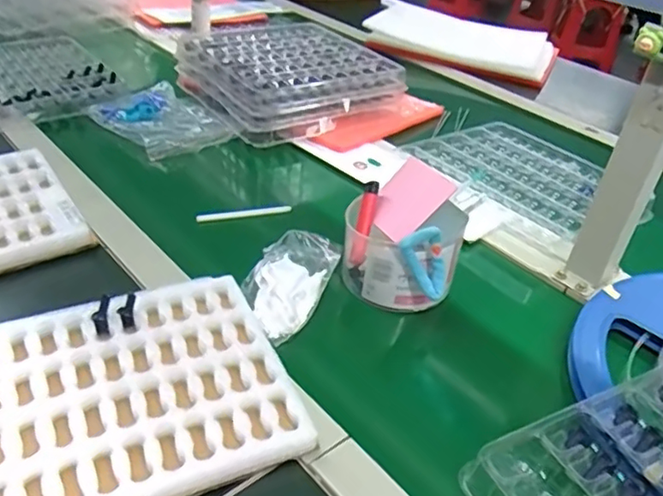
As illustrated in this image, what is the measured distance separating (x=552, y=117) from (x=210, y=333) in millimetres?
810

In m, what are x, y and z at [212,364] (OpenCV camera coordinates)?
(-0.090, 0.089, 0.461)

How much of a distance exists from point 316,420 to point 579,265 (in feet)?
1.107

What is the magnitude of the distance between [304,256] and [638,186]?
31.4cm

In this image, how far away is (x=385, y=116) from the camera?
89.3cm

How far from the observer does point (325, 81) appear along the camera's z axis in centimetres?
81.7

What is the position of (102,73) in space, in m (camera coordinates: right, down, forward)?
(-0.327, -0.250, 0.868)

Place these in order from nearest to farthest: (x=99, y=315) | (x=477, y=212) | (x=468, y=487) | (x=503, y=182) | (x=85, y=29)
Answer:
(x=468, y=487), (x=99, y=315), (x=477, y=212), (x=503, y=182), (x=85, y=29)

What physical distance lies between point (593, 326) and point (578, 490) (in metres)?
0.192

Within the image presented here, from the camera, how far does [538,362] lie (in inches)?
26.63

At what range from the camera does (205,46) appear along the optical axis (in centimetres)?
88.0

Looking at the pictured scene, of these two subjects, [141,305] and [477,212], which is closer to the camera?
[141,305]

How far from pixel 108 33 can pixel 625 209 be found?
92.8 centimetres

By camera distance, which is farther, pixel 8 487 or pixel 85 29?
pixel 85 29

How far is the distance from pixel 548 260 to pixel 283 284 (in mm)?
288

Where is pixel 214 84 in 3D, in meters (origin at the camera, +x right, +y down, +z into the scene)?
(-0.163, -0.229, 0.851)

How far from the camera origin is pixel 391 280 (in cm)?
55.4

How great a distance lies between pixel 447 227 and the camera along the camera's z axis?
54.8 cm

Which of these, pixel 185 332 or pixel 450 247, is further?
pixel 450 247

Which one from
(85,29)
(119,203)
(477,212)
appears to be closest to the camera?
(477,212)

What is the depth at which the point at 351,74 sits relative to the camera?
849mm

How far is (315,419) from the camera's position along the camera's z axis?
43.8cm

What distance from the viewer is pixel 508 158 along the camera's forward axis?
81.5 cm
